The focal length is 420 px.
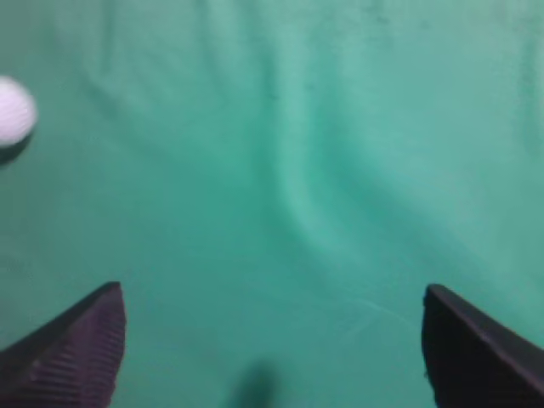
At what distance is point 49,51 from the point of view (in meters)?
0.258

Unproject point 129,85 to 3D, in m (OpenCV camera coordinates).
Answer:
(-0.085, -0.061, 0.248)

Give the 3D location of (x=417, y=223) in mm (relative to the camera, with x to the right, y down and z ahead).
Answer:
(73, 18, 214)

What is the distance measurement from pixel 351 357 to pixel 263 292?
2.21 inches

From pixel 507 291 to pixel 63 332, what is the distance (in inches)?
7.79

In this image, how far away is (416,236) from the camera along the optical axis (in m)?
0.214

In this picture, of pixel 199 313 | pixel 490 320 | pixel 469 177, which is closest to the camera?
pixel 490 320

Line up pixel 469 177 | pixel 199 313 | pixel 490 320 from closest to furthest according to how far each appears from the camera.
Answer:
pixel 490 320
pixel 469 177
pixel 199 313

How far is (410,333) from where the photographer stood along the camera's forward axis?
0.211 m

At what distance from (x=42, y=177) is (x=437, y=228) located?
22.8cm

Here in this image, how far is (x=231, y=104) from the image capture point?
235 millimetres

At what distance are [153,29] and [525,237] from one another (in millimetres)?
229

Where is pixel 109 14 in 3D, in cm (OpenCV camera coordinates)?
(-9.9, -10.5, 25.2)

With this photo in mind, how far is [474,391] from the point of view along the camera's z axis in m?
0.089

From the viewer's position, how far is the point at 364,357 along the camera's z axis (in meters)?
0.215

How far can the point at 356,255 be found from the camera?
21.9cm

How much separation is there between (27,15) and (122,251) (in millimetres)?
160

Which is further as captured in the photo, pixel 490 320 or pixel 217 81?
pixel 217 81

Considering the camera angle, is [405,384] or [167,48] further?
[167,48]

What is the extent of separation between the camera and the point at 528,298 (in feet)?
0.665

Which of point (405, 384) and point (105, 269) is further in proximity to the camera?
point (105, 269)

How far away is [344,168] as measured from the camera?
0.728ft

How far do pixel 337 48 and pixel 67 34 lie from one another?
164 millimetres
